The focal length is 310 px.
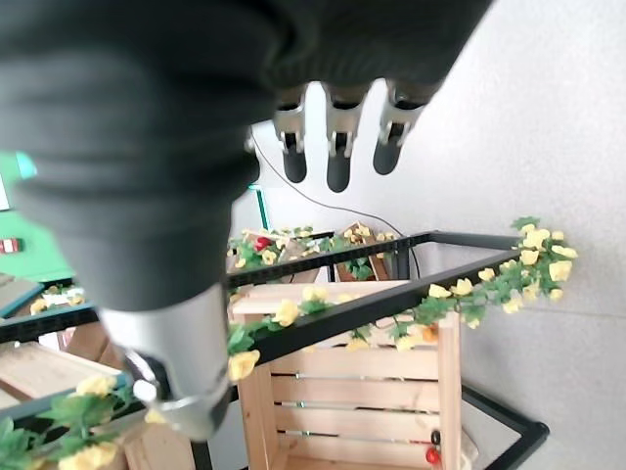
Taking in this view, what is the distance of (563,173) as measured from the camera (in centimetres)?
70.1

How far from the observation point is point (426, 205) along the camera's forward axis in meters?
1.075

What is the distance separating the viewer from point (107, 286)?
66 millimetres

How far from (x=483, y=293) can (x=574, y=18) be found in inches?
24.51

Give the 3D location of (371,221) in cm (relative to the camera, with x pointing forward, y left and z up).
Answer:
(136.9, -32.3, 12.4)

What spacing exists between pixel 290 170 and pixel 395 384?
2.091 feet

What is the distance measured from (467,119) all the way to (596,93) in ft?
0.976

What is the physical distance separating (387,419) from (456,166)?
2.420 ft

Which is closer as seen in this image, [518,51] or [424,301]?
[424,301]

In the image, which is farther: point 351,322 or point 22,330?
point 22,330

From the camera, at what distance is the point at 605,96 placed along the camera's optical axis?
0.611 meters

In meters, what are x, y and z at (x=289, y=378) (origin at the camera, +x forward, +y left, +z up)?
(0.750, 0.023, -0.312)

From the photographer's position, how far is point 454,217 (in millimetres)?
983

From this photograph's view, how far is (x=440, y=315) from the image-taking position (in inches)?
19.61

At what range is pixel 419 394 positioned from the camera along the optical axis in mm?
669

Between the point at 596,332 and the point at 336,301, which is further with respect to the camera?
the point at 596,332

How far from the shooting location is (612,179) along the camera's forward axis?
0.627 m

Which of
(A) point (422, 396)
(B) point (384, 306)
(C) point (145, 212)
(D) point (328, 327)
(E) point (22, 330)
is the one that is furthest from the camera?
(A) point (422, 396)

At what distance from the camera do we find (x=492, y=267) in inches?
22.87

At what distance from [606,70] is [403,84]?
2.686ft

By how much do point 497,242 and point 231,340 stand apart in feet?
2.578

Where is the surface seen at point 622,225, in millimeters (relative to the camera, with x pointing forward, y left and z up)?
(626, -665, 49)

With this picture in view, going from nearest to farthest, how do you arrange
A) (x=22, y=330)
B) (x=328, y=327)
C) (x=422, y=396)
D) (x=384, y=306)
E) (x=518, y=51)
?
(x=328, y=327) < (x=384, y=306) < (x=22, y=330) < (x=422, y=396) < (x=518, y=51)
